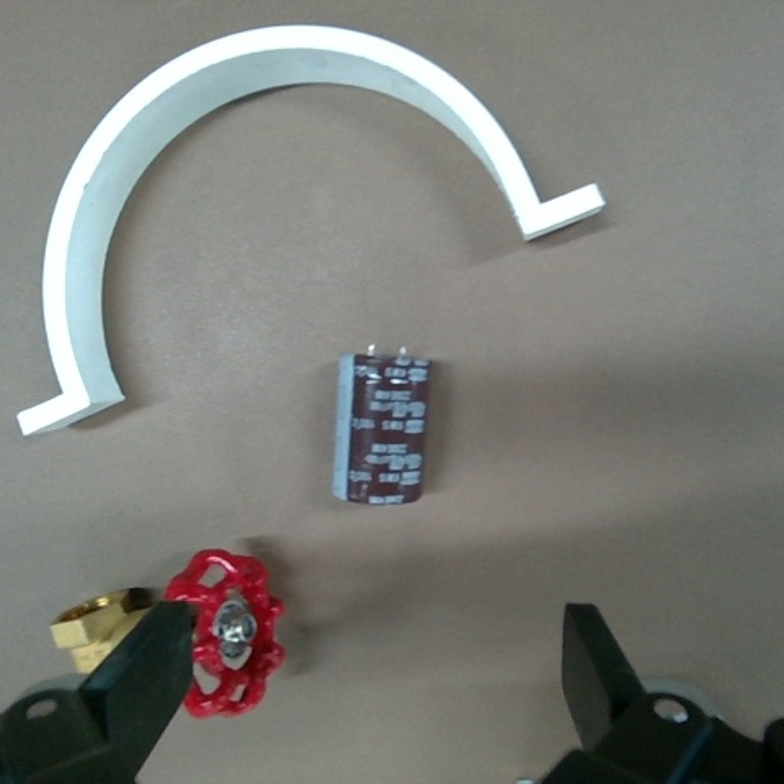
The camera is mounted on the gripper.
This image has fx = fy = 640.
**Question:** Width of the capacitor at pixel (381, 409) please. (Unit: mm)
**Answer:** Around 28 mm

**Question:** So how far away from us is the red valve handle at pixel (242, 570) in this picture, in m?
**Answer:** Around 0.208 m

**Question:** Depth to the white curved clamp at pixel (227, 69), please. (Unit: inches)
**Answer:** Around 7.8 in

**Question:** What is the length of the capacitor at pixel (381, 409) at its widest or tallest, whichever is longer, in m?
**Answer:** Around 0.045 m

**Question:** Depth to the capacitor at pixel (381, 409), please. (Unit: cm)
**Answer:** Around 19.2 cm

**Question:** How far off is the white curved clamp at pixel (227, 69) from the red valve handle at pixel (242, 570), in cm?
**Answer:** Around 16.1 cm

